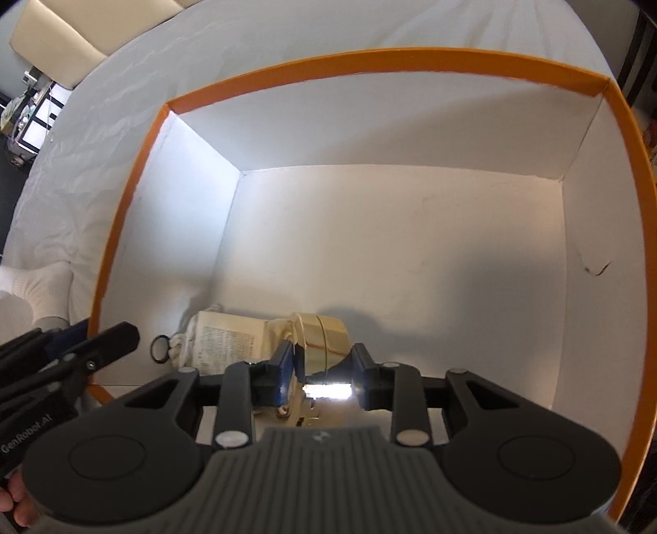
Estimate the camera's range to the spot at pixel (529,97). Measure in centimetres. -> 11.5 centimetres
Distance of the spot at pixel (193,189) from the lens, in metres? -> 0.224 metres
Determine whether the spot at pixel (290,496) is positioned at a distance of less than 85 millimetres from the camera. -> Yes
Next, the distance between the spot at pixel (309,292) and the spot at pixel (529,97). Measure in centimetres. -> 19.2 centimetres
